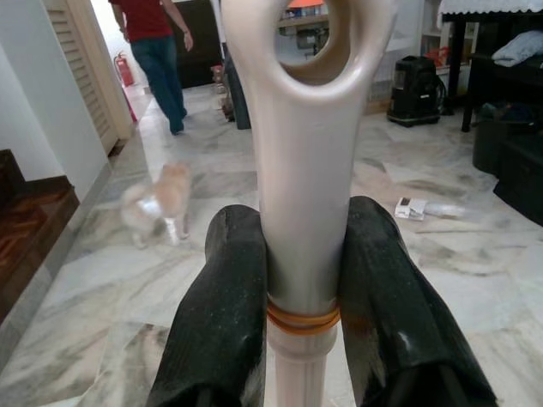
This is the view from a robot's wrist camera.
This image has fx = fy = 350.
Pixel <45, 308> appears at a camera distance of 127 cm.
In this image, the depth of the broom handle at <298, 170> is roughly 7 cm.
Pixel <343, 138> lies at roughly 7 cm from the camera.
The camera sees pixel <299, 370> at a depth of 11 cm.
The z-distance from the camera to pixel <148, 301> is 122 cm.
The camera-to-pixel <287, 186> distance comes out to 7 cm.
